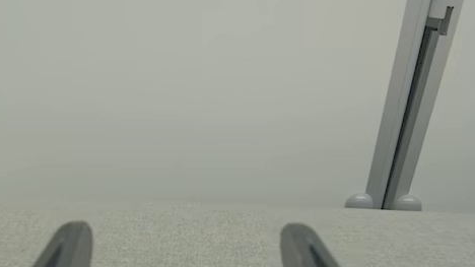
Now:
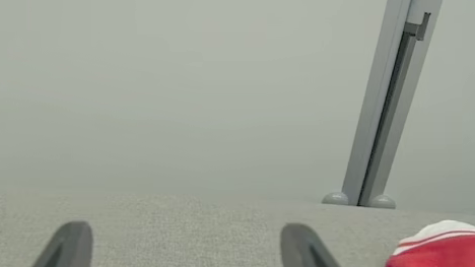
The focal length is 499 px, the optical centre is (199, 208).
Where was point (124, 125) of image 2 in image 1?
[141, 133]
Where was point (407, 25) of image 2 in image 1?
[429, 20]
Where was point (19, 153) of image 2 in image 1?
[37, 165]
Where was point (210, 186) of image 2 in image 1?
[230, 191]
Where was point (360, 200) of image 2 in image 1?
[385, 202]
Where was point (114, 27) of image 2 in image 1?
[129, 35]
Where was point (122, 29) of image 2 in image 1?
[137, 37]
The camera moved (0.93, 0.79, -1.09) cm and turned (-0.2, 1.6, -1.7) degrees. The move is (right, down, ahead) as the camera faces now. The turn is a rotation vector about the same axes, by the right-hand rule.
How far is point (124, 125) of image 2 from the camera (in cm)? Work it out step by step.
Match in image 1: (141, 133)
Lens distortion: small
Corrected for the turn = (141, 133) rotated by (0.2, -1.6, 1.7) degrees = (129, 129)
Parallax in x = 129 - 124 = 5 px, too small to triangulate
Estimated depth ≈ 70.5 cm
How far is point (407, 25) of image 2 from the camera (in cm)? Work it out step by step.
Match in image 1: (429, 20)
Lens distortion: small
Corrected for the turn = (429, 20) rotated by (0.2, -1.6, 1.7) degrees = (418, 27)
Parallax in x = 418 - 407 = 11 px
Pixels from centre = 418 - 199 = 219 px
Depth = (focal length · move right - pixels from centre · move ahead) / parallax = (499 · 0.93 - 219 · (-1.09)) / 11 = (464.07 - (-238.71)) / 11 = 702.78 / 11 = 63.9 cm
